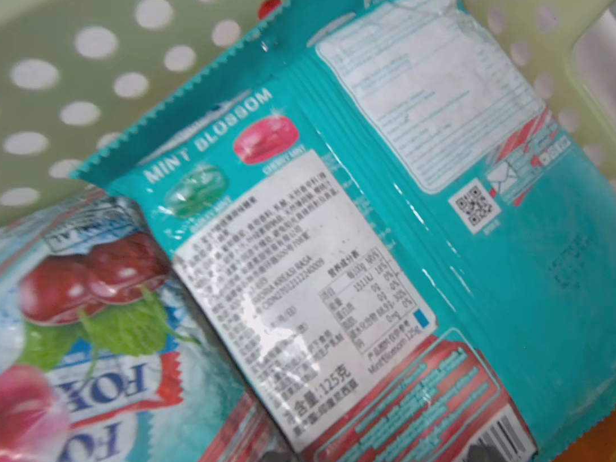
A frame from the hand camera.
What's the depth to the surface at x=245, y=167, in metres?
0.121

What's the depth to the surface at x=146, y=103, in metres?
0.126

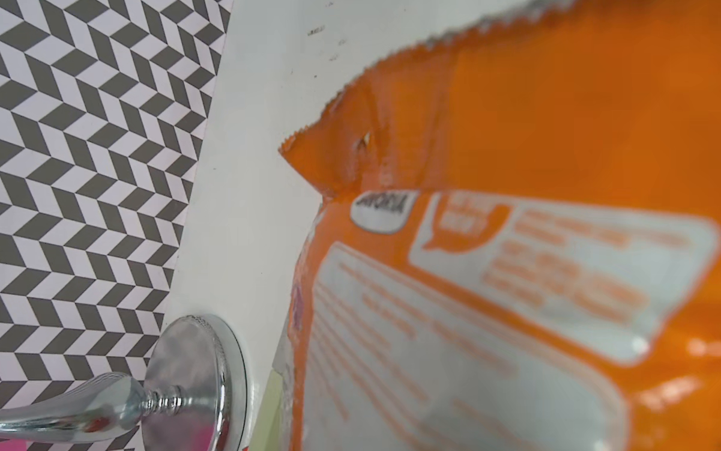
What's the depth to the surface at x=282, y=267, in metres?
0.320

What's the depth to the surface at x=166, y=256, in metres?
0.443

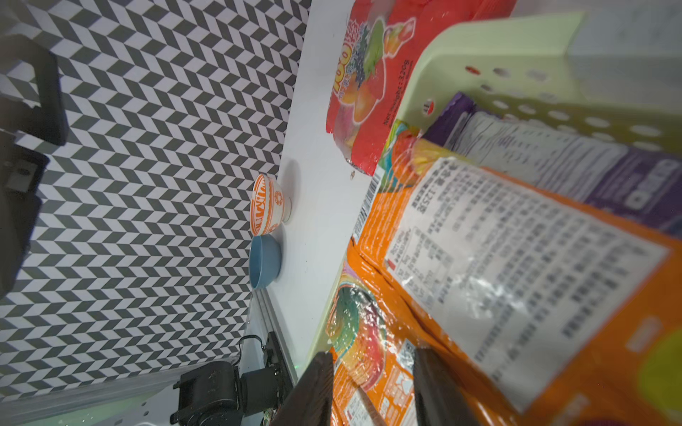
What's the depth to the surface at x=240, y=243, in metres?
0.624

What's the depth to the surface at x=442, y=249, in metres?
0.092

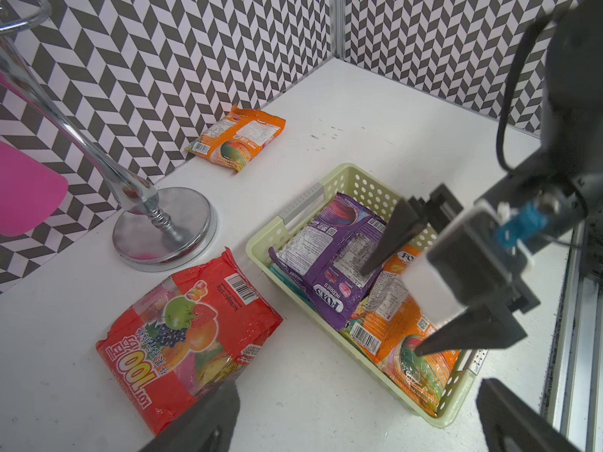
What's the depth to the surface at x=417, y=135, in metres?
0.547

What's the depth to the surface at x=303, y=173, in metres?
0.513

